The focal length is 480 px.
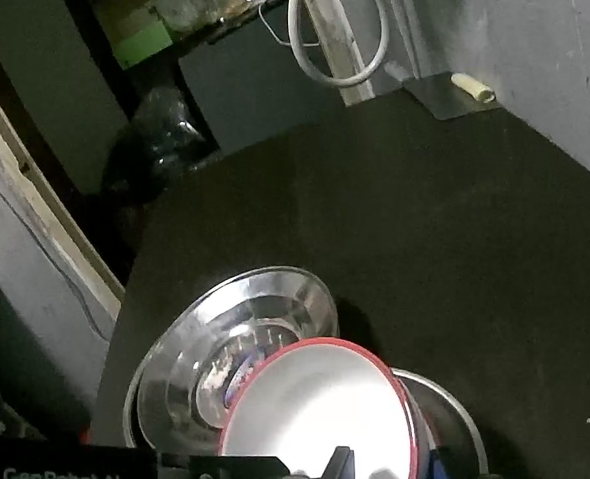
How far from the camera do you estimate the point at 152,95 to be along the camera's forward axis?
1987mm

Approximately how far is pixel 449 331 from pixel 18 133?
1066mm

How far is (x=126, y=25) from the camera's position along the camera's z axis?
197.2 cm

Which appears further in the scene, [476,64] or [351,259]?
[476,64]

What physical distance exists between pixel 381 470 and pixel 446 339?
15.8cm

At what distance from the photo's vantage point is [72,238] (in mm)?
1082

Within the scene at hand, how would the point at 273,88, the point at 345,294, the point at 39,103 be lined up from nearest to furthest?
the point at 345,294 < the point at 273,88 < the point at 39,103

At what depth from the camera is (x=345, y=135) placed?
630 millimetres

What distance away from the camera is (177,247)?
0.565 metres

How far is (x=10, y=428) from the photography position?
110.9 centimetres

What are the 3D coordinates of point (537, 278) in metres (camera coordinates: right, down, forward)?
(0.161, 0.022, 0.293)

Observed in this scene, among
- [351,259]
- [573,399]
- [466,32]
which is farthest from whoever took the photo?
[466,32]

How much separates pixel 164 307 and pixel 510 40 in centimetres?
44.2

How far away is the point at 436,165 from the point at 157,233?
36.8cm

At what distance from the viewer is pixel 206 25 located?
195.8 centimetres

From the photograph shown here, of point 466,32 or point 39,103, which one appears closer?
point 466,32

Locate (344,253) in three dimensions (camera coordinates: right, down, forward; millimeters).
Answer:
(42, 12, 408)

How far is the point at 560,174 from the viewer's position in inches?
14.91

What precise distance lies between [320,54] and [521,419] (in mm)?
1217

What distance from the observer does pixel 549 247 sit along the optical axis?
312mm

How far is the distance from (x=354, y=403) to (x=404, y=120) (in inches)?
19.48

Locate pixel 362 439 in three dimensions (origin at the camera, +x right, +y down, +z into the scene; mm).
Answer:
(22, 69, 156)

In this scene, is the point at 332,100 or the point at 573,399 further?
the point at 332,100
